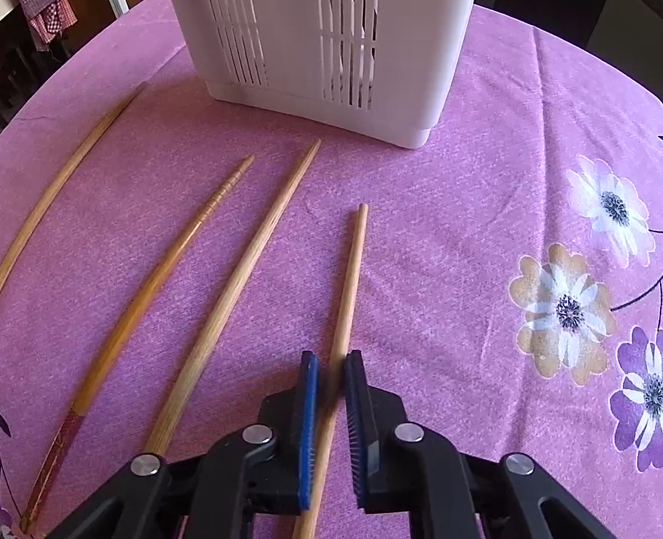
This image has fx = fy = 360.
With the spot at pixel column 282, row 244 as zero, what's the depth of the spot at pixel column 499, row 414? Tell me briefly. Depth difference is -0.030 m.
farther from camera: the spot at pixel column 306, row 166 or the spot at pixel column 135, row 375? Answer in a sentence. The more distant is the spot at pixel column 306, row 166.
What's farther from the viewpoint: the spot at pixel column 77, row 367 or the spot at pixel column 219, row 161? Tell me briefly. the spot at pixel column 219, row 161
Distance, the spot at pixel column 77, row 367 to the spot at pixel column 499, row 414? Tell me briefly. Estimated: 0.179 m.
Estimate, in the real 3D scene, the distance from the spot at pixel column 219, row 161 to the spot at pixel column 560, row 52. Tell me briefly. Around 0.304 m.
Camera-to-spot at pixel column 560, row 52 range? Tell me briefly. It's about 0.229 m away.
